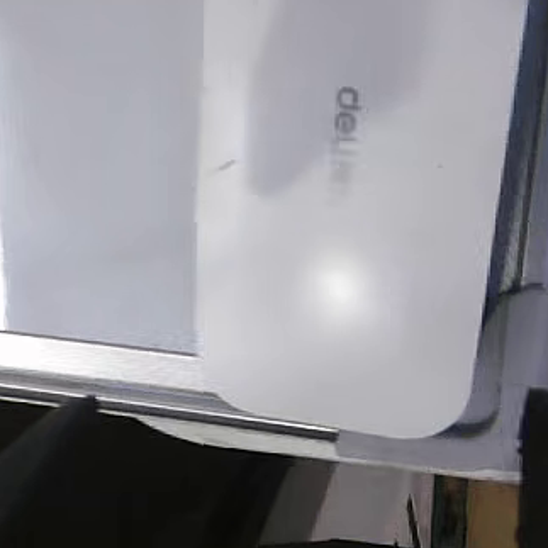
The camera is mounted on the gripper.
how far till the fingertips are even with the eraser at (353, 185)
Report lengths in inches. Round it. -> 2
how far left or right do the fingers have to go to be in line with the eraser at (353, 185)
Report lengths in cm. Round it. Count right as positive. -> 1
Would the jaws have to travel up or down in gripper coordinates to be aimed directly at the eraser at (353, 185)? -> up
